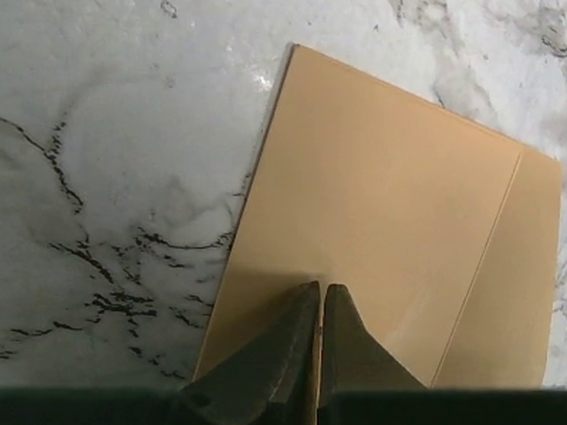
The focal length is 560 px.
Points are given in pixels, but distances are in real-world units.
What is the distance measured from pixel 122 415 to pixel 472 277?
0.605 feet

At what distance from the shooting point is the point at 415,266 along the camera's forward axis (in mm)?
178

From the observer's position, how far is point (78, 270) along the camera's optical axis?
11.3cm

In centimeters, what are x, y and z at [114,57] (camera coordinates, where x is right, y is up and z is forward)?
(-3.0, 2.8, 10.3)

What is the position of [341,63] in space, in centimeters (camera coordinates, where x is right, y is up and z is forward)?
(1.4, 3.6, 13.3)

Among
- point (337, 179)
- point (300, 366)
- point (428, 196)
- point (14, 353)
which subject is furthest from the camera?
point (428, 196)

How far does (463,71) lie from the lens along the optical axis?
161mm

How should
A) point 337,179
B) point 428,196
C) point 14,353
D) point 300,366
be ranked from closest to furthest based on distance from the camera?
1. point 300,366
2. point 14,353
3. point 337,179
4. point 428,196

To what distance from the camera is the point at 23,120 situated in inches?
3.88

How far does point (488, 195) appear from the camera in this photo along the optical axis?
0.19m

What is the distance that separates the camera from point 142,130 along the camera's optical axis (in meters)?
0.11

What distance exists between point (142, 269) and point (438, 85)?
9.5 cm

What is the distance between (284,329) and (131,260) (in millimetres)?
36

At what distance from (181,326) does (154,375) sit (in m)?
0.01

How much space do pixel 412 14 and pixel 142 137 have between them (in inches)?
3.00

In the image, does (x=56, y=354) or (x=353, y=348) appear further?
(x=56, y=354)

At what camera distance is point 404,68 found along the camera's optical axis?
14.6cm

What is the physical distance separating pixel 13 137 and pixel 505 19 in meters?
0.14

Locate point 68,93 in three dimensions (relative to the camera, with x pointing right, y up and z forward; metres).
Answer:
(-0.037, 0.021, 0.101)

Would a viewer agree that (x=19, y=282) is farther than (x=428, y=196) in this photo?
No

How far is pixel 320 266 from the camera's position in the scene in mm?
151

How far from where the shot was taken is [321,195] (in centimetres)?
14.3

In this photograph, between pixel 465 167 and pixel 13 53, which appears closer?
pixel 13 53
